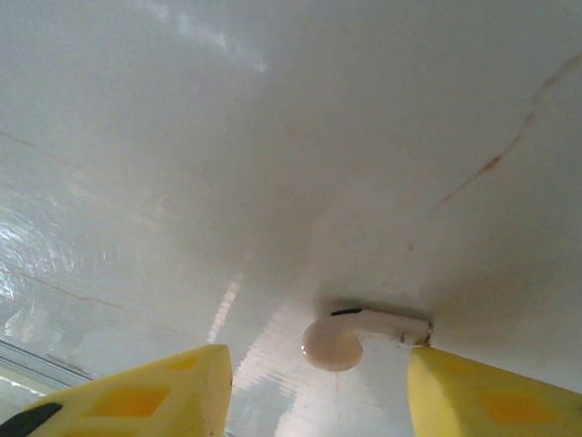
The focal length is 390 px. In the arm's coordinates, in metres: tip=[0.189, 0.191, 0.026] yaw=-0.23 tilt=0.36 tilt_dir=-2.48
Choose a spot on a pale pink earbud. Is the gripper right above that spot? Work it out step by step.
Pale pink earbud: pixel (341, 338)
Going straight down, the gripper lands at: (326, 338)
Offset right in the picture: about 0.004 m
Offset up in the picture: about 0.001 m
Picture right, in the arm's axes = (cos(yaw), sin(yaw)) = (cos(-0.23), sin(-0.23)) = (0.974, -0.228)
Picture up, in the arm's axes = (-sin(yaw), cos(yaw)) = (0.228, 0.974)
Move = offset right * picture right + offset up * picture up = 0.004 * (0.974, -0.228) + 0.001 * (0.228, 0.974) = (0.004, 0.000) m
Goal = tip + move = (0.189, 0.191) + (0.004, 0.000) = (0.193, 0.191) m
Distance to move = sqrt(0.004^2 + 0.000^2) = 0.004 m
Lined up (within 0.02 m)? 0.004 < 0.02, so yes
